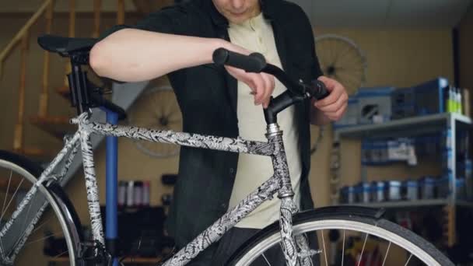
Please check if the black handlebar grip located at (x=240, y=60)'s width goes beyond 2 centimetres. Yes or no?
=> Yes
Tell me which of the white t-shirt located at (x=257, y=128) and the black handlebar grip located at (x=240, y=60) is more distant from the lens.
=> the white t-shirt
